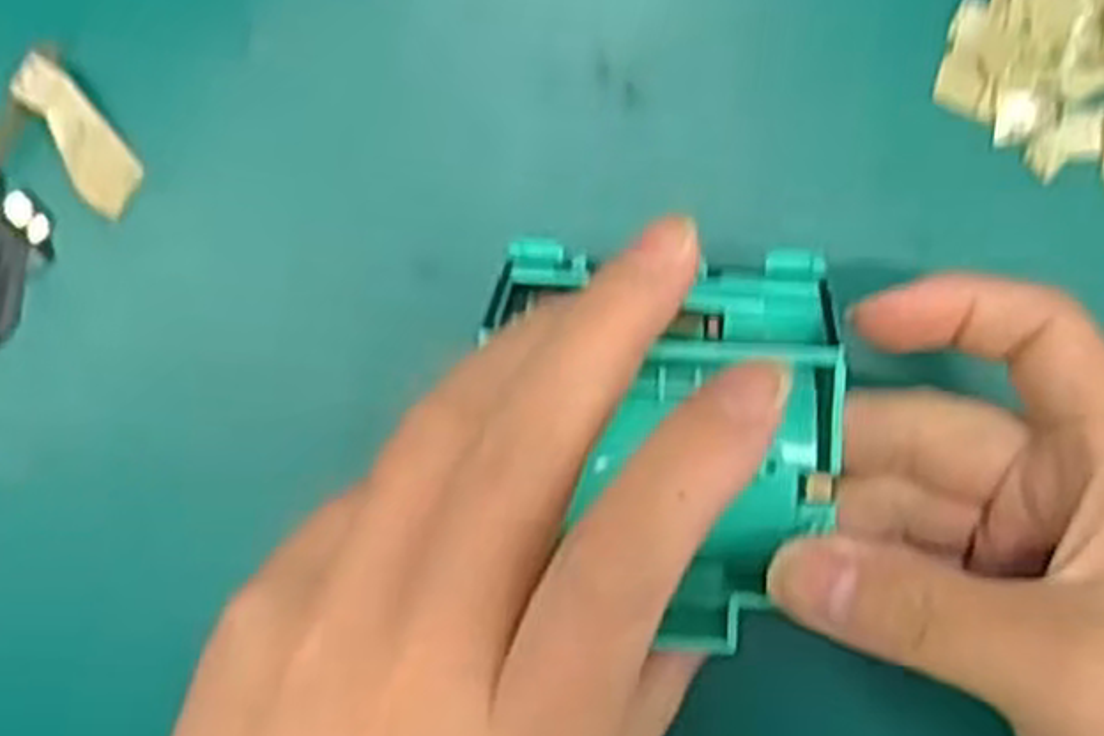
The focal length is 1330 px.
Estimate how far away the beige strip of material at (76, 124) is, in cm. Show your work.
Edge pixels: (20, 61), (130, 204)
True size ≈ 4.2 cm
Size in pixels = √((130 - 20)² + (204 - 61)²) = 180 px
Distance = focal length × true size / size in pixels = 1330 × 4.2 / 180 = 31.0 cm
